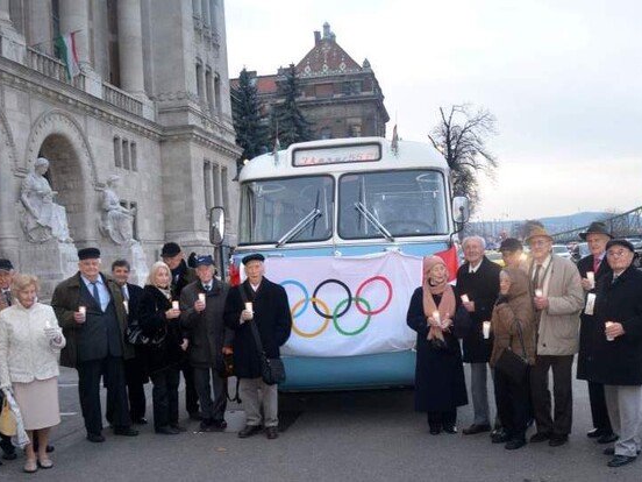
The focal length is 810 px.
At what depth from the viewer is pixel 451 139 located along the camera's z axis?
213ft

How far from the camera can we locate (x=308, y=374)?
8.59 m

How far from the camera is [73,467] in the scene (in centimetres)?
722

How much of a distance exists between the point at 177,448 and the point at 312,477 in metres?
1.85

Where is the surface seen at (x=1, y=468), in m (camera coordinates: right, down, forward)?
(-2.88, 2.05, 7.21)

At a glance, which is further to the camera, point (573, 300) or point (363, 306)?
point (363, 306)

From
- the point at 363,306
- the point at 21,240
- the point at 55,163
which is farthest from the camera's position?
the point at 55,163

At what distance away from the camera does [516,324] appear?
7.52 meters

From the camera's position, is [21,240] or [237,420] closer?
[237,420]

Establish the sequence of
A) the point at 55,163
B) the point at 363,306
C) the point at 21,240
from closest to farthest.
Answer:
the point at 363,306 < the point at 21,240 < the point at 55,163

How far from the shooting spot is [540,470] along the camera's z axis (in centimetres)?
662

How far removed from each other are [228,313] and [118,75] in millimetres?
31494

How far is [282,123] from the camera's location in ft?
221

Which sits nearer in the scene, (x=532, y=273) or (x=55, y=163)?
(x=532, y=273)

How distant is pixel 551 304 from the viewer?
287 inches

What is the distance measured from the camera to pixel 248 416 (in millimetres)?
8373

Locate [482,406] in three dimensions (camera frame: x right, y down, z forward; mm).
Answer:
(1596, 1644, 8062)

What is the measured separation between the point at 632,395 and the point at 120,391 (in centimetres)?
501

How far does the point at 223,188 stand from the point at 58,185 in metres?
15.8

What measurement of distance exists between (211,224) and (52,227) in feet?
48.5

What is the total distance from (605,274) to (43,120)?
2243cm

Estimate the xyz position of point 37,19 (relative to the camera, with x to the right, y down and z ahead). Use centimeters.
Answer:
(-1019, -797, 2883)

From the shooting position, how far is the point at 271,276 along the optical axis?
8.78m
